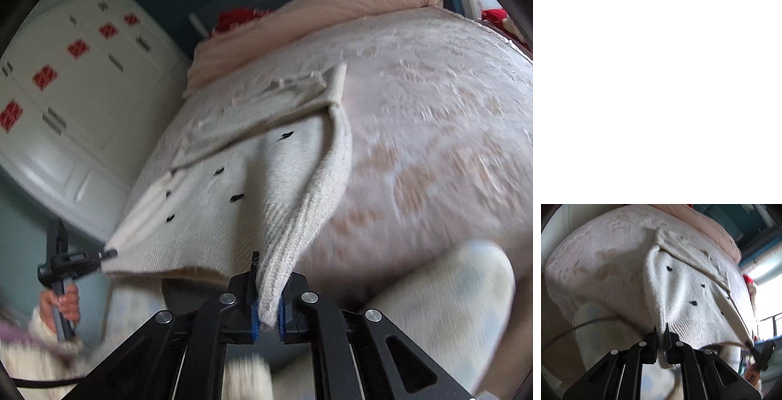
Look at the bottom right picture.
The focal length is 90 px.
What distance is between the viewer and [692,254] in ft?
1.18

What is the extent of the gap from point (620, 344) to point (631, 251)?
24.9cm

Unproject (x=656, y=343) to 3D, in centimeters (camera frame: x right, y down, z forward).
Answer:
(-0.5, 3.8, 8.3)

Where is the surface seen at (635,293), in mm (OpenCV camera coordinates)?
(-58, -20, 200)

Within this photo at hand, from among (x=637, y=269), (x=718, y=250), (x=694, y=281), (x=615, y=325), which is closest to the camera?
(x=615, y=325)

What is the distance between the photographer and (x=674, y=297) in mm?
200

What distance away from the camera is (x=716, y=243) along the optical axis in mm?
876

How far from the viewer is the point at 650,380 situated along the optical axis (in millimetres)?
148

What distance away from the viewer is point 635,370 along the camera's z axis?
0.05 m

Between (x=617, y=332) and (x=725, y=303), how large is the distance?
39.5 cm

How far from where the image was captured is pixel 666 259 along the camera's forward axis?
0.841 feet

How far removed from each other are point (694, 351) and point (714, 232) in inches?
52.15

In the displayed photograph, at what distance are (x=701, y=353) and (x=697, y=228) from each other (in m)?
1.13

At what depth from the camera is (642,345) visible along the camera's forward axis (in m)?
0.07

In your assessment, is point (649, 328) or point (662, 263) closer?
point (649, 328)

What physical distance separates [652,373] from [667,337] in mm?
136

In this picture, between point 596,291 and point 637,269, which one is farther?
point 637,269

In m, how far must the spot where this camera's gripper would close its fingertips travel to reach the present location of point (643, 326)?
0.06

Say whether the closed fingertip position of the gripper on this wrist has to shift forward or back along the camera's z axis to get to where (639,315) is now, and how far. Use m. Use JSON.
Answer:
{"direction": "forward", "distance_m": 0.055}

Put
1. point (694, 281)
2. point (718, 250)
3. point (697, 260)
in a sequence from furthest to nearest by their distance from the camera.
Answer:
point (718, 250), point (697, 260), point (694, 281)

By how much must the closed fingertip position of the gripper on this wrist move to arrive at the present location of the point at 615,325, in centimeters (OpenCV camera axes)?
(-9.0, 0.9, 3.1)

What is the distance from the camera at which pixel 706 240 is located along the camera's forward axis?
0.68 metres

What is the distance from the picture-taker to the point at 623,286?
0.19m

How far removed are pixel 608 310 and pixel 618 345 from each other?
7.2 cm

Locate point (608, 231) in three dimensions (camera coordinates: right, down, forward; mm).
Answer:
(-194, -263, 222)

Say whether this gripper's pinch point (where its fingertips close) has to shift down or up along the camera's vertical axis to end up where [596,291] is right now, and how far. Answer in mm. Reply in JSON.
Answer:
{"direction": "up", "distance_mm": 58}
